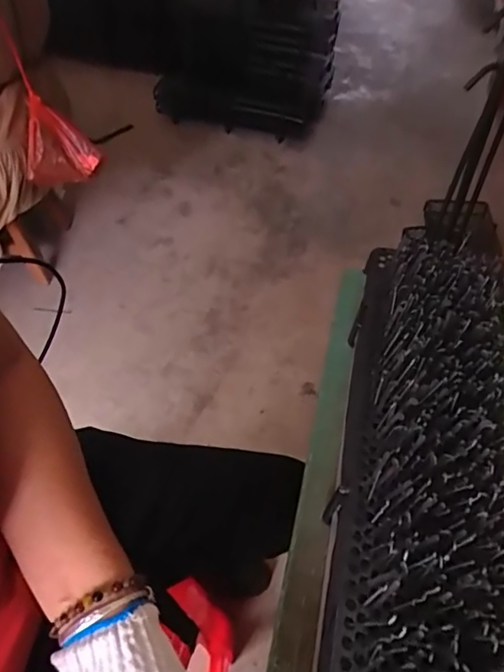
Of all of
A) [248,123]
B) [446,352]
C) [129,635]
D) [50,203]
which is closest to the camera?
[129,635]

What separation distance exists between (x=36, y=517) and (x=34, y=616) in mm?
127

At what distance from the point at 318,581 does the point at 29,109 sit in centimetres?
115.3

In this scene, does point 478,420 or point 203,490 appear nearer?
point 478,420

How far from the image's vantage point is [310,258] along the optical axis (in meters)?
1.65

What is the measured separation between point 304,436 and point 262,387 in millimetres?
169

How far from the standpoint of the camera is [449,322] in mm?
477

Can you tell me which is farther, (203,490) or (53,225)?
(53,225)

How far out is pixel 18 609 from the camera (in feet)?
1.27

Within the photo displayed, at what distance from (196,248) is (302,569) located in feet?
4.27

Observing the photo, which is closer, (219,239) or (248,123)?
(219,239)

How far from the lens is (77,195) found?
1794 mm

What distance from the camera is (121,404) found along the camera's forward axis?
4.143 ft

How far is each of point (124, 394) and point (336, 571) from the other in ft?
3.19

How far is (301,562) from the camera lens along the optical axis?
455mm

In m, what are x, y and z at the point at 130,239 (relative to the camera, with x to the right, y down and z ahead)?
(-0.415, -0.329, 1.718)

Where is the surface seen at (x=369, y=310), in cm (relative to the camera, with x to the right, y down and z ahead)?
(12.7, -2.9, 55.1)

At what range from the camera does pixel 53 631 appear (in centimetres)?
32.0

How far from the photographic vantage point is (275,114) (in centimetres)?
204.3

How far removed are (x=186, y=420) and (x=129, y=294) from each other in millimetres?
545

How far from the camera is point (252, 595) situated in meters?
0.97

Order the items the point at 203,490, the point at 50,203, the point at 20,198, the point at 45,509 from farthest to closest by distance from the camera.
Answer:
the point at 50,203
the point at 20,198
the point at 203,490
the point at 45,509

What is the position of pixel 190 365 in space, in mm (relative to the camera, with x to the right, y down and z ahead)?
(-159, 77, 1324)
